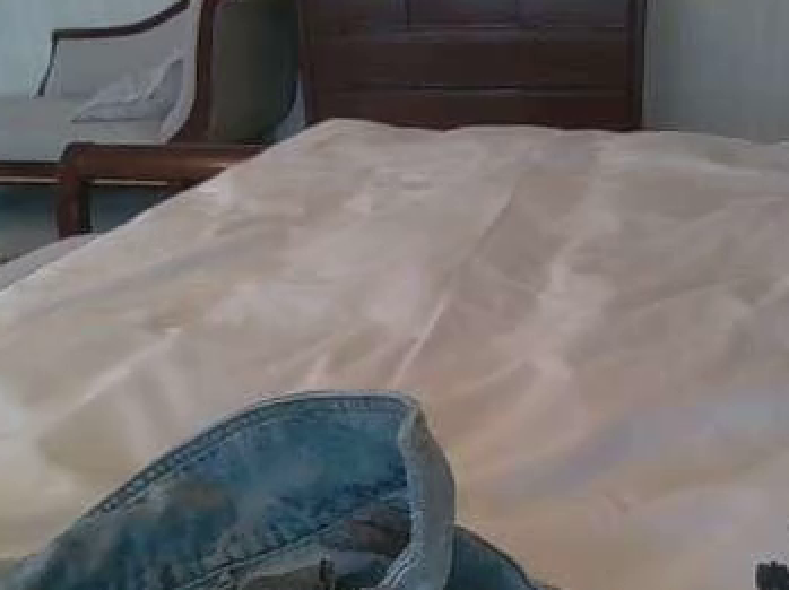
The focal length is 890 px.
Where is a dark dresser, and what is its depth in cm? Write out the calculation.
Location: (466, 37)
Edges: (296, 34), (642, 39)
Size in the image = sqrt((642 - 296)^2 + (39 - 34)^2) = 346 px
Actual size: about 113.9 cm
Distance = focal length * actual size / size in the image = 890 * 113.9 / 346 = 293.0 cm
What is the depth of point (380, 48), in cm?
291.9
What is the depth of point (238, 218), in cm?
103.7
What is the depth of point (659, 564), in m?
0.480
